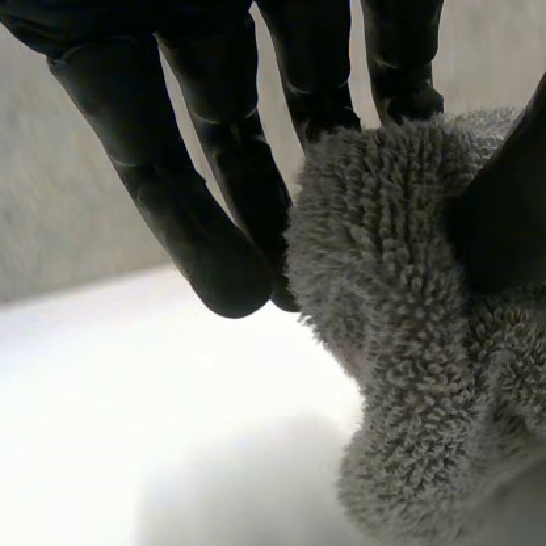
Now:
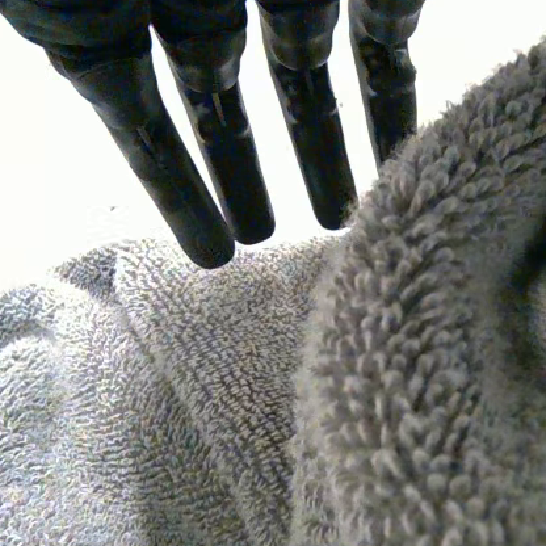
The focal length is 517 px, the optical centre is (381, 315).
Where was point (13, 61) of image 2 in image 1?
out of view
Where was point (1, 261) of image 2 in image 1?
out of view
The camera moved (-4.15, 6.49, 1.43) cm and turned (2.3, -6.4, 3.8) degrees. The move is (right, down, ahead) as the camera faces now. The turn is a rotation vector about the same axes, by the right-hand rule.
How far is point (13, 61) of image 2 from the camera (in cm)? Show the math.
In image 1: out of view, so can't triangulate
Depth ≈ 53.9 cm
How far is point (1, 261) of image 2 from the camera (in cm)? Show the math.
In image 1: out of view, so can't triangulate
Depth ≈ 58.0 cm
